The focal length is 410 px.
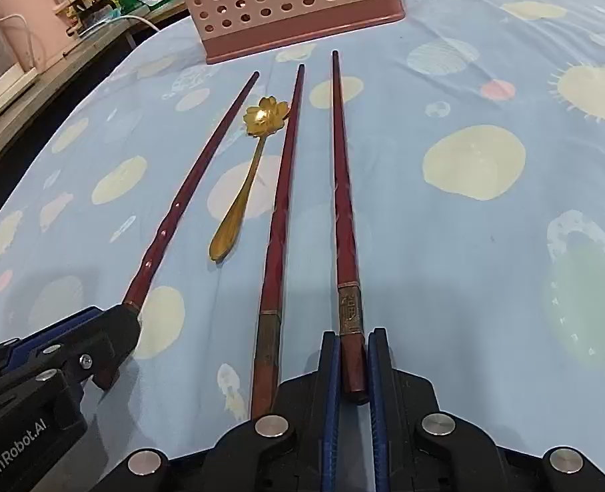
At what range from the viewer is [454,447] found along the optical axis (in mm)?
66

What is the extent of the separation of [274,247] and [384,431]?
0.10 metres

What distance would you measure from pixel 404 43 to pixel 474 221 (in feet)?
0.57

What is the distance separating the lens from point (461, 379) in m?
0.11

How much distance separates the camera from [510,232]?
133 millimetres

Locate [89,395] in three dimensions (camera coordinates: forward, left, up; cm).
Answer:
(15.1, 9.2, -6.2)

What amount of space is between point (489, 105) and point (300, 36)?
0.647ft

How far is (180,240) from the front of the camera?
0.19m

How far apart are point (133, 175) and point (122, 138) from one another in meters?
0.07

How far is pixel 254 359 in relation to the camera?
136 millimetres

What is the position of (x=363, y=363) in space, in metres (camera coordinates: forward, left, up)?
(0.118, -0.018, -0.035)

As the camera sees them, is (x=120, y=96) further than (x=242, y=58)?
Yes

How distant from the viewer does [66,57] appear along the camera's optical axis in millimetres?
640

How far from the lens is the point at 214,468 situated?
65 mm

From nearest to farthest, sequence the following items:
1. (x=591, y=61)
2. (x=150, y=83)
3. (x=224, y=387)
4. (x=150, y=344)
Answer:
(x=224, y=387)
(x=150, y=344)
(x=591, y=61)
(x=150, y=83)

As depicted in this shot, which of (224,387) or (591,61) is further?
(591,61)

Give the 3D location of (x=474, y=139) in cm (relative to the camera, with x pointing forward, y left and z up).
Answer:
(17.0, -7.6, 4.8)

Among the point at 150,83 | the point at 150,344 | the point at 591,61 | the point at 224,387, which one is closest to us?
the point at 224,387

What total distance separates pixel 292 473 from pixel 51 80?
0.65 m

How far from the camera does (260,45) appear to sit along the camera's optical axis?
330 mm

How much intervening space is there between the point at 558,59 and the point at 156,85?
0.34m

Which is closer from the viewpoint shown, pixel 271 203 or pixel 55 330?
pixel 55 330

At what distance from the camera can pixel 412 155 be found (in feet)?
0.58
